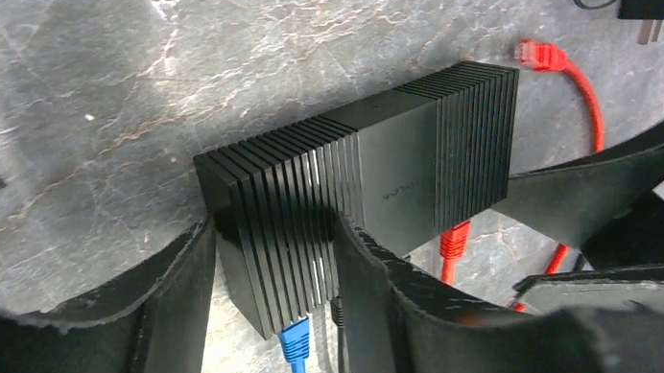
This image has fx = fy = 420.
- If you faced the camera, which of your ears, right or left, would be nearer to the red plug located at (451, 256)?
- Left
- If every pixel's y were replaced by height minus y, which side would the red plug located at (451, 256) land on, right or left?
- Right
